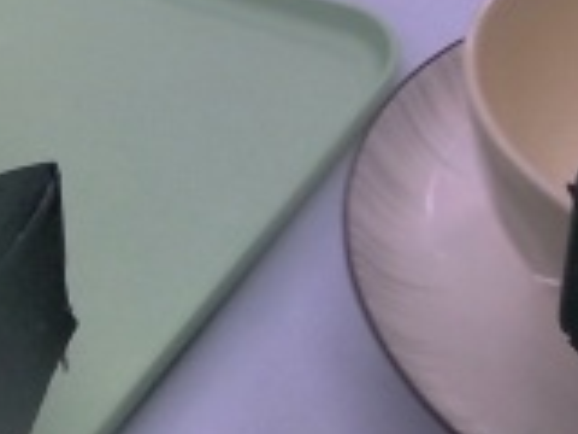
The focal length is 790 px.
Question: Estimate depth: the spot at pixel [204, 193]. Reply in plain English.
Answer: Estimated at 25.5 cm.

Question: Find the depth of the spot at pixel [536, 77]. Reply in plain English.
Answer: That's 20.7 cm.

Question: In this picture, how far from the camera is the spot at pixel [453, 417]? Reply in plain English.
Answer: The camera is 18.5 cm from the spot at pixel [453, 417].

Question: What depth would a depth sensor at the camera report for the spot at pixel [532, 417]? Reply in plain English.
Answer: It's about 19.0 cm away.

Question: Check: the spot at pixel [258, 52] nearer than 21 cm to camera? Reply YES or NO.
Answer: NO

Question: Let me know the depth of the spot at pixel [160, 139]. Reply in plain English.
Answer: Estimated at 27.5 cm.

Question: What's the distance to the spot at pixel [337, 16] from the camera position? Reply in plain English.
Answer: It's 29.9 cm away.

